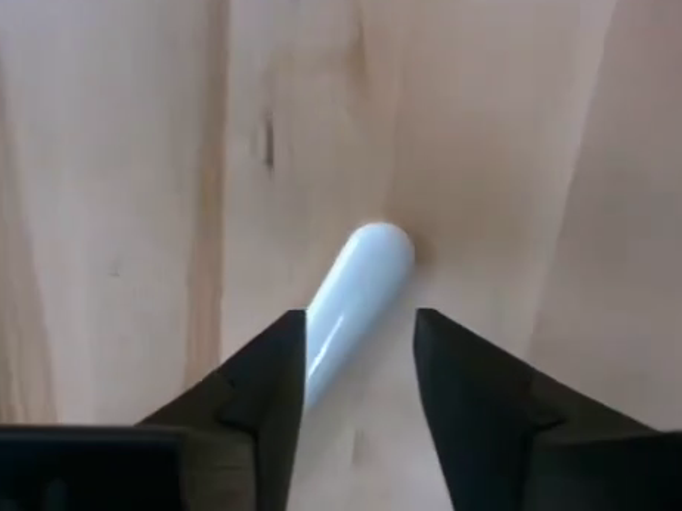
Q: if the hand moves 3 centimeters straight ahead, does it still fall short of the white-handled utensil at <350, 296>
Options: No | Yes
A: No
